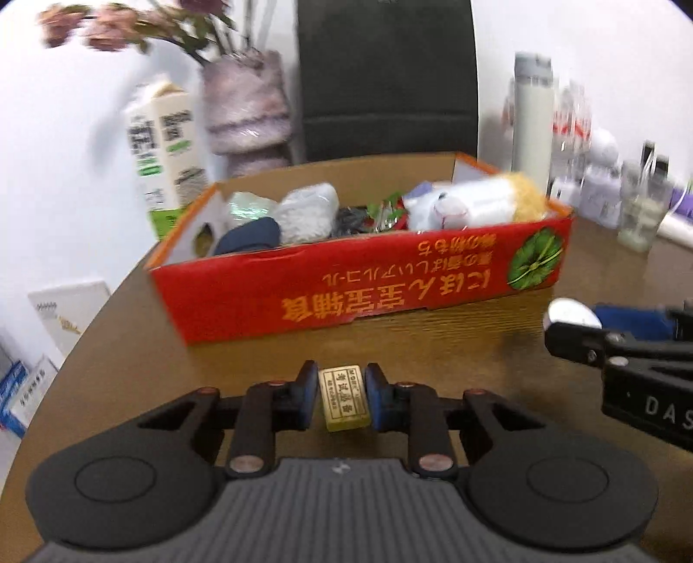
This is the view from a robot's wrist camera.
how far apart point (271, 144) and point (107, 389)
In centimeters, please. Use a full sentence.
The distance separating point (271, 144) and point (107, 389) is roughly 37 cm.

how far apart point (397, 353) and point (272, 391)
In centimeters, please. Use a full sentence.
The distance separating point (397, 353) and point (272, 391) is roughly 13 cm.

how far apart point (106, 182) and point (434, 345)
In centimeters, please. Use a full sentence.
The distance separating point (106, 182) and point (434, 345) is roughly 70 cm.

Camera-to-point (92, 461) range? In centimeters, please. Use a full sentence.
Along the camera's viewing axis, point (92, 461) is 5 cm out.

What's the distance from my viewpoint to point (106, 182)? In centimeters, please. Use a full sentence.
Relative to the camera, point (106, 182) sits at a depth of 53 cm.

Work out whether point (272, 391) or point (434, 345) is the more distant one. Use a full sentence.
Between point (272, 391) and point (434, 345), the more distant from the lens is point (434, 345).

